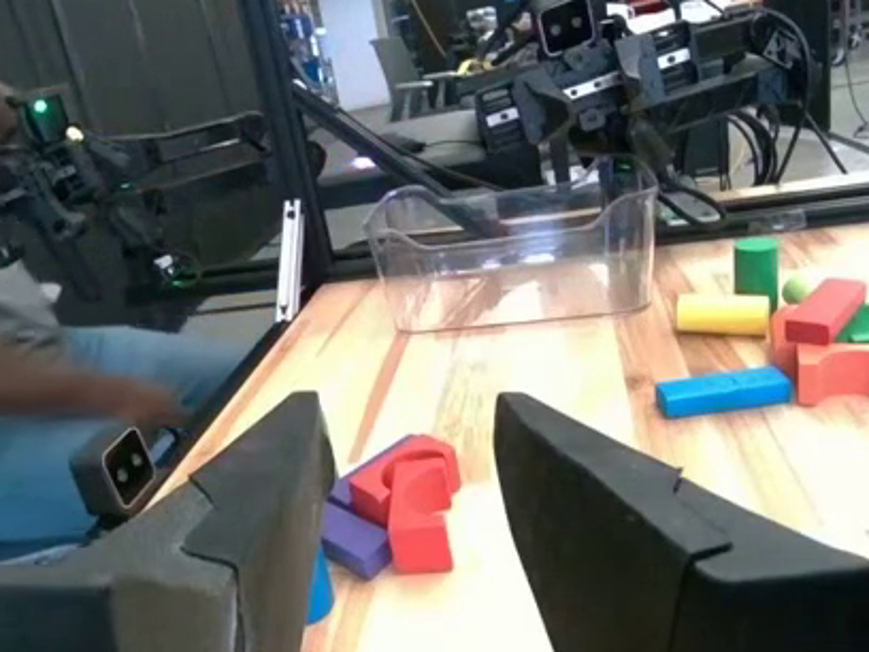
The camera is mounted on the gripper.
From the tips of the fingers, how far forward along the approach axis is the blue block at (746, 388)? (in centimeters) Tell me briefly.
Close to 29.0 cm.
From the tips of the fingers, how far forward along the approach axis is the red bar block at (418, 535)? (in centimeters) Tell me briefly.
Close to 19.5 cm.
Sideways adjustment for the blue block at (746, 388)? (in centimeters) Tell me briefly.
23.4 cm to the right, approximately.
For alignment with the red bar block at (418, 535), how much vertical motion in the tool frame does the gripper need? (in centimeters) Tell me briefly.
I'd say 17.8 cm down.
